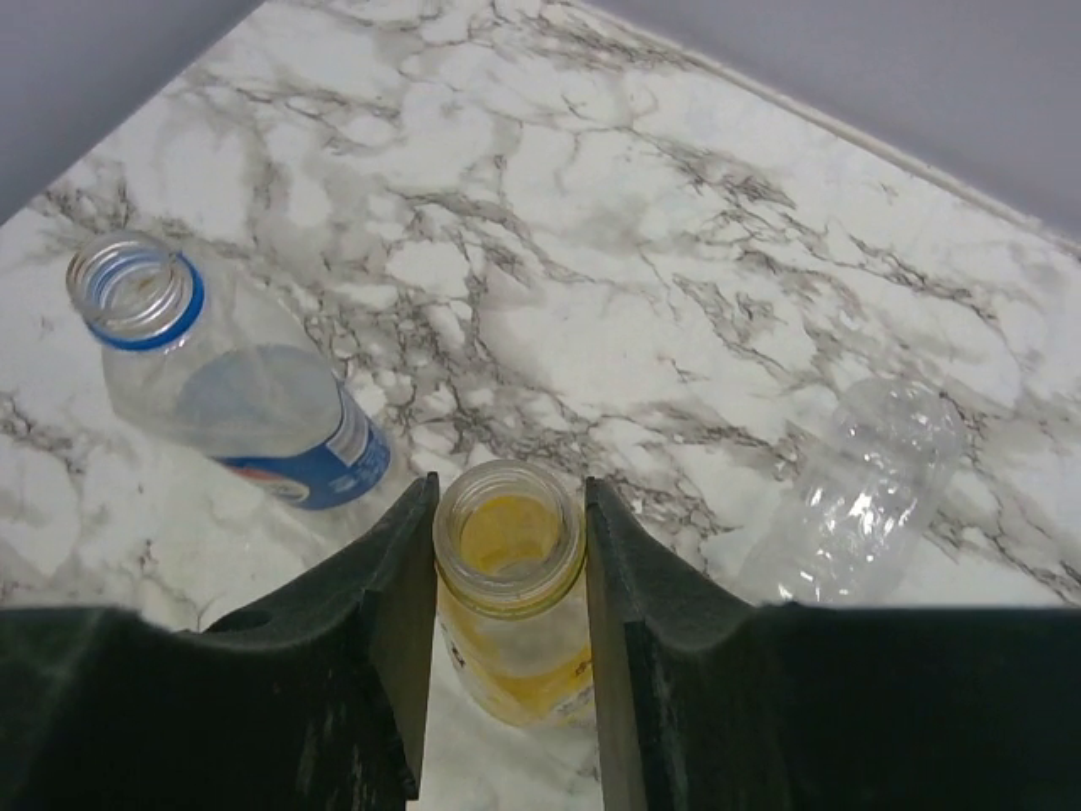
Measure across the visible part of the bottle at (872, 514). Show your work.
True size ≈ 7.2 cm
Opposite edges: (801, 472), (917, 540)
Apparent size = √((917 − 801)² + (540 − 472)²) = 134 px
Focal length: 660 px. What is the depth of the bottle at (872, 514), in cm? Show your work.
Distance = focal length × true size / apparent size = 660 × 7.2 / 134 = 35.5 cm
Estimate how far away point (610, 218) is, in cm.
44.4
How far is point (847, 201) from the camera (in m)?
0.446
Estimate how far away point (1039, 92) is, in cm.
38.5
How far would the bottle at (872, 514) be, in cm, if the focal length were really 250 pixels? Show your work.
Distance = focal length × true size / apparent size = 250 × 7.2 / 134 = 13.4 cm
